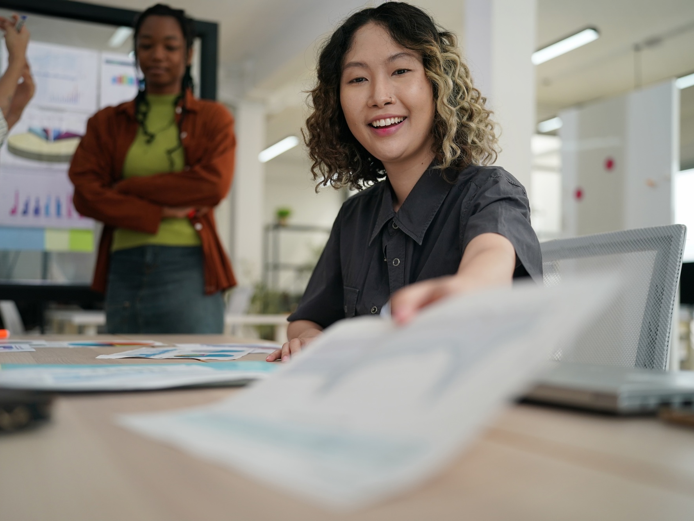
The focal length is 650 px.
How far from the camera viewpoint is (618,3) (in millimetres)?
5520

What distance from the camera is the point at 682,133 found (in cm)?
917

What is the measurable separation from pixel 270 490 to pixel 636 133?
5.16 m

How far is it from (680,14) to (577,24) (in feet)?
2.86

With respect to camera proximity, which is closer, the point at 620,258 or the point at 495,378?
the point at 495,378

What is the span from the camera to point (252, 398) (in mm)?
428

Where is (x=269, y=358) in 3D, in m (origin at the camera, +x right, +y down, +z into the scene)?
(-0.11, 0.14, 0.90)

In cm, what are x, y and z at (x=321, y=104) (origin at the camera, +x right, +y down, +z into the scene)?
(-6, -36, 148)

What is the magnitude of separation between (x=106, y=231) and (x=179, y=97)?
0.50m

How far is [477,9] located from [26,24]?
7.05ft

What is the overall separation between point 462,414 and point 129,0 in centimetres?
618

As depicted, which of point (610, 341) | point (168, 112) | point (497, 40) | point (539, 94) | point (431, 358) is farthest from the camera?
point (539, 94)

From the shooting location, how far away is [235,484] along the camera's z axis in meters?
0.30

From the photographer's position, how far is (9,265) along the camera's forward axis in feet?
8.40

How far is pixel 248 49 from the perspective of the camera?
266 inches

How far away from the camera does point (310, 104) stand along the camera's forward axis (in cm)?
163

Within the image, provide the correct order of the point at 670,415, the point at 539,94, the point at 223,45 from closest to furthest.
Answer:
the point at 670,415, the point at 223,45, the point at 539,94

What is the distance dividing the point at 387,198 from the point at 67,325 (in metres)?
3.54

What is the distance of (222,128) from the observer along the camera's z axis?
2.11 m

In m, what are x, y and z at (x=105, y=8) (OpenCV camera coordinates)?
(-1.02, -1.06, 2.70)

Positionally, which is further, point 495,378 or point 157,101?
point 157,101

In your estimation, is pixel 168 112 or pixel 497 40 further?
pixel 497 40

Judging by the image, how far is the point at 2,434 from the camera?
396 mm
